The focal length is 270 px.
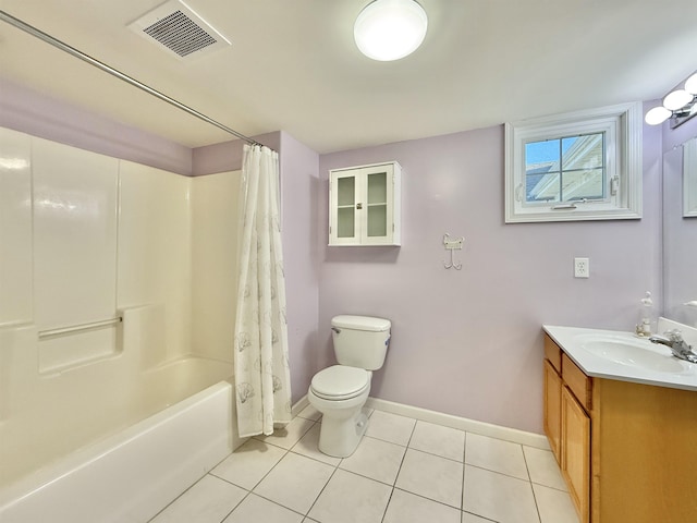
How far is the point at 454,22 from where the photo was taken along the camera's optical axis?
1.06 meters

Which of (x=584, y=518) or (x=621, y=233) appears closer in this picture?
(x=584, y=518)

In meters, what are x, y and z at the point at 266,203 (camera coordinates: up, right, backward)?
(0.37, -0.52, -1.73)

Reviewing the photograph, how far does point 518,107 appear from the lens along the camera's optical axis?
5.33ft

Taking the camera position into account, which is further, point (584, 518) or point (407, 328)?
point (407, 328)

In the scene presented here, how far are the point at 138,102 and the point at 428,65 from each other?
5.52 feet

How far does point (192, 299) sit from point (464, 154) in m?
2.41

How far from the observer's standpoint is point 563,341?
143 centimetres

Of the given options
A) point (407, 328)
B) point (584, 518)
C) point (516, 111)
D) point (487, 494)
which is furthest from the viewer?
point (407, 328)

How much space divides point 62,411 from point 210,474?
0.89 meters

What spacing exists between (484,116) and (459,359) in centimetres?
163

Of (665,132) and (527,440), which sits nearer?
(665,132)

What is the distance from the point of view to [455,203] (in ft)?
6.42

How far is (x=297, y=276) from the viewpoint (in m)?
2.16

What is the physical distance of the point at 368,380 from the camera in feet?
5.81

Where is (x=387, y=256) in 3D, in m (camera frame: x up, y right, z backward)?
(0.04, 0.30, -2.14)

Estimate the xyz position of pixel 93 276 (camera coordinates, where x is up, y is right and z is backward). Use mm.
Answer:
(-91, -1578, -1689)

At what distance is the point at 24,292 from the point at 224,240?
42.3 inches

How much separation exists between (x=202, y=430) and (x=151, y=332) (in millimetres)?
890

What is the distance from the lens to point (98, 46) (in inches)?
47.6

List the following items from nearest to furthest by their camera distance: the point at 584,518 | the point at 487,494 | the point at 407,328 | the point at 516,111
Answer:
1. the point at 584,518
2. the point at 487,494
3. the point at 516,111
4. the point at 407,328

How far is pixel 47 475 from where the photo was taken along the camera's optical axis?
3.27 ft

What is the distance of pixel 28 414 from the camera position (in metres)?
1.39
